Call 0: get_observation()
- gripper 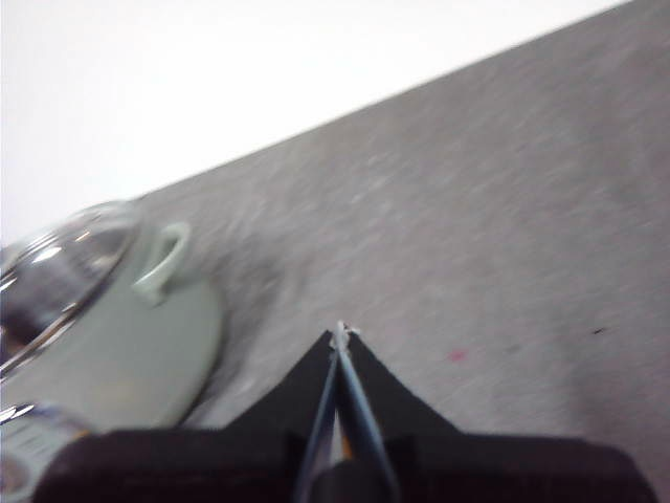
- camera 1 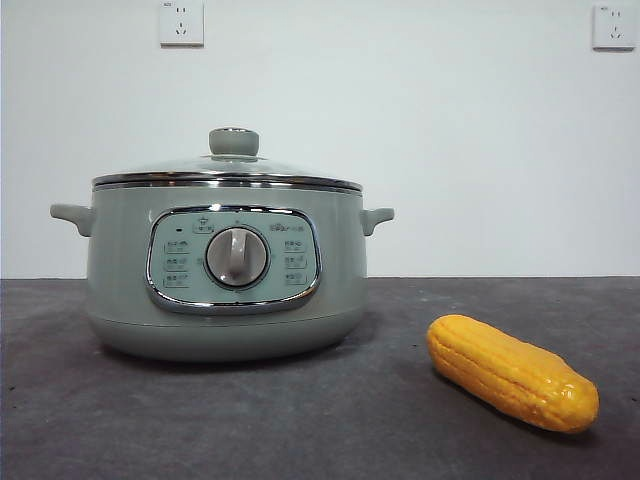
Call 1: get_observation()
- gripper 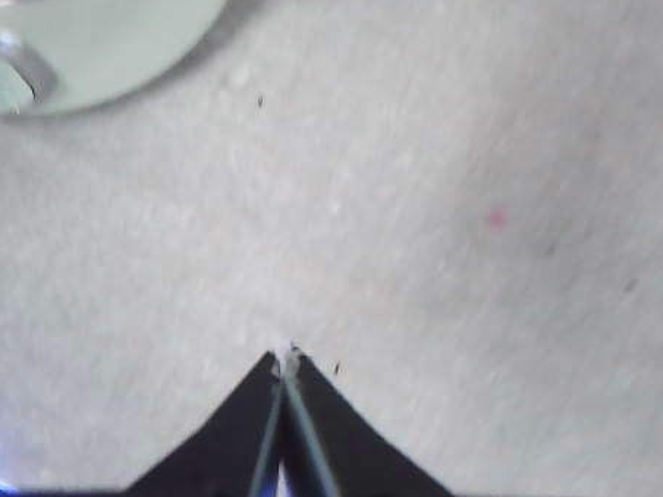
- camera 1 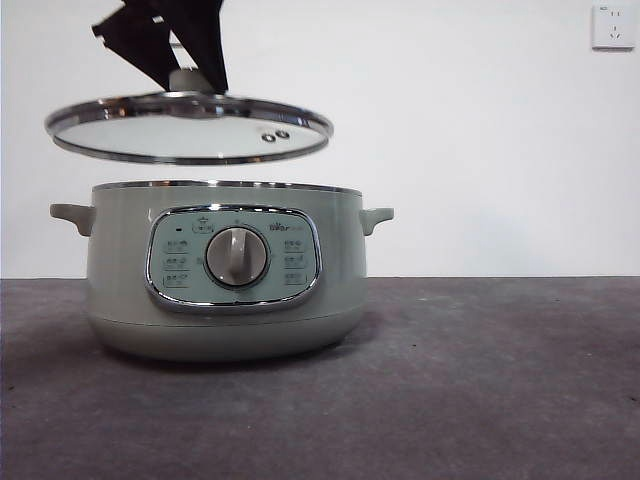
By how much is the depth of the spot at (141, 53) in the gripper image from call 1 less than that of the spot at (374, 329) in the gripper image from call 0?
5.2cm
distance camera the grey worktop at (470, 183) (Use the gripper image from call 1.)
41.0cm
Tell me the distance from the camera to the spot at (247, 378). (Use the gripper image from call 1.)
11.3cm
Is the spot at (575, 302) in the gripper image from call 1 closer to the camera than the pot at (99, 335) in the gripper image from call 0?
no
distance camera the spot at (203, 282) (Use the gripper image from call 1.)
37.5cm
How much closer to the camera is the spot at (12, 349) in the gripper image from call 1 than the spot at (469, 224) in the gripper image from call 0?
7.8cm
